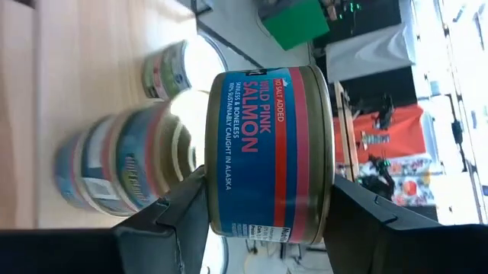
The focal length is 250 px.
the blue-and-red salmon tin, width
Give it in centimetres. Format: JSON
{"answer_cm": 4.5}
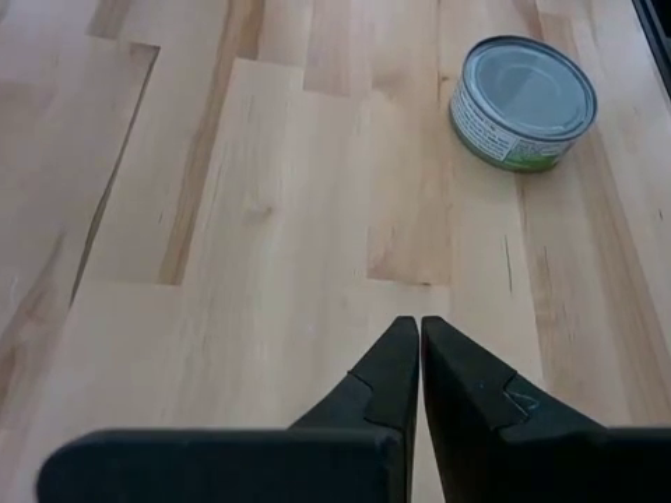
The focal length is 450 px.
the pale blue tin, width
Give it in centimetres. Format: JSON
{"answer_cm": 7.9}
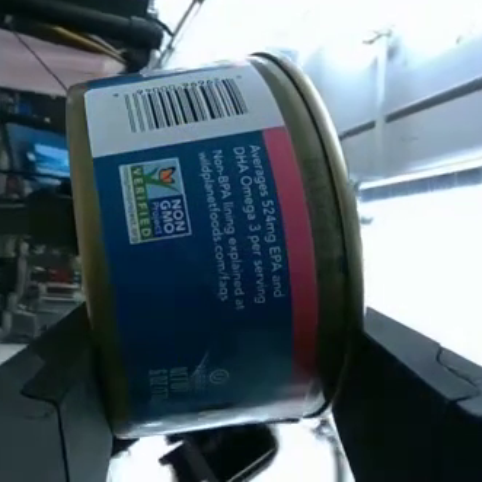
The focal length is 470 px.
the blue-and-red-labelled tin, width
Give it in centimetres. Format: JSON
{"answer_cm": 4.7}
